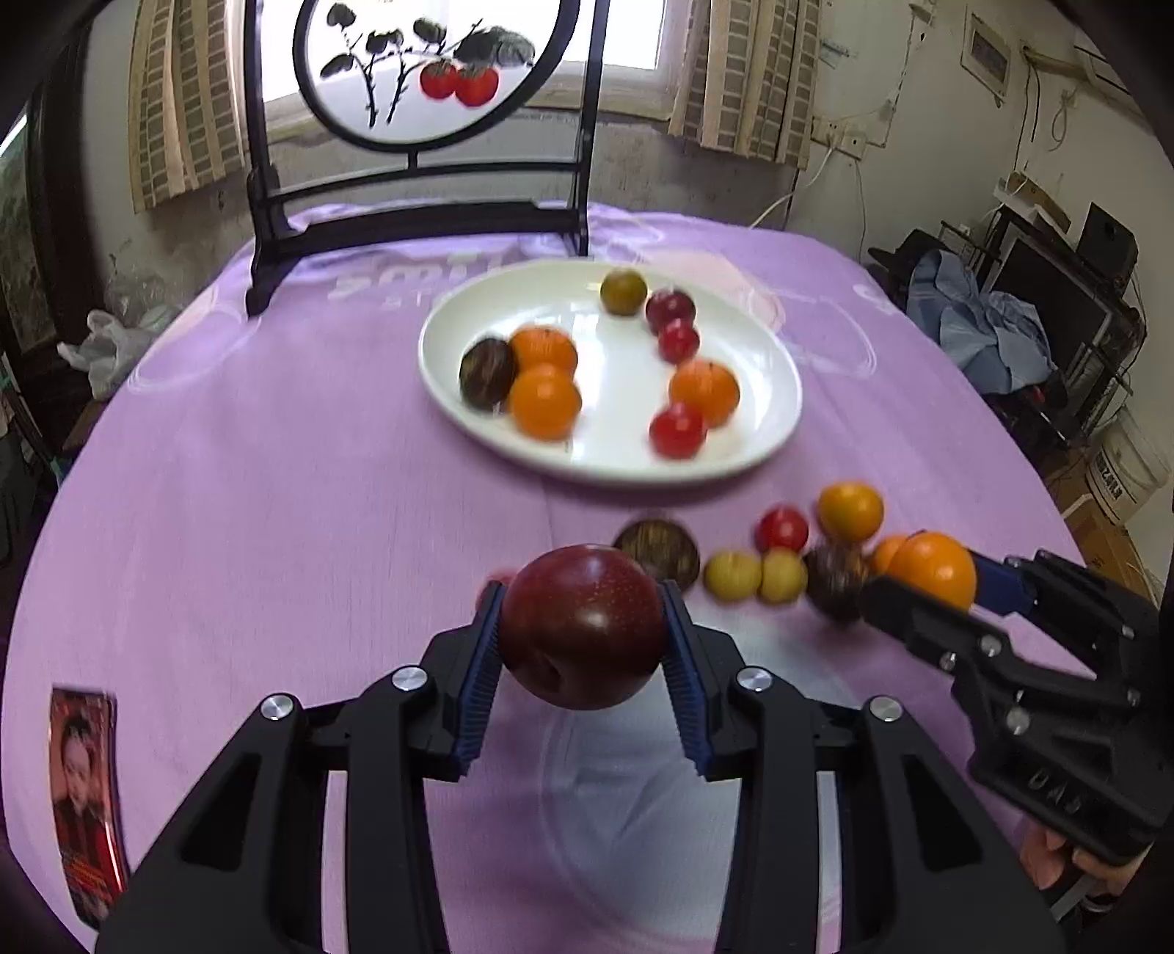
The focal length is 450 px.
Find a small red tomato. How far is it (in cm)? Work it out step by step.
Location: (679, 428)
Edges: (663, 456), (691, 407)
Span in the image = sqrt((691 - 663)^2 + (456 - 407)^2) = 56 px
Physical span ≈ 3.1 cm
Distance = focal length * physical span / span in the image = 450 * 3.1 / 56 = 24.9 cm
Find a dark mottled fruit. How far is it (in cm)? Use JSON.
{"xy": [580, 634], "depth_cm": 9.1}
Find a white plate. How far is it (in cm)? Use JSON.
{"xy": [621, 376], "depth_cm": 30.3}
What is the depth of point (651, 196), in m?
0.96
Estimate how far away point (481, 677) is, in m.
0.09
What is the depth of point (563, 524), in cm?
22.7
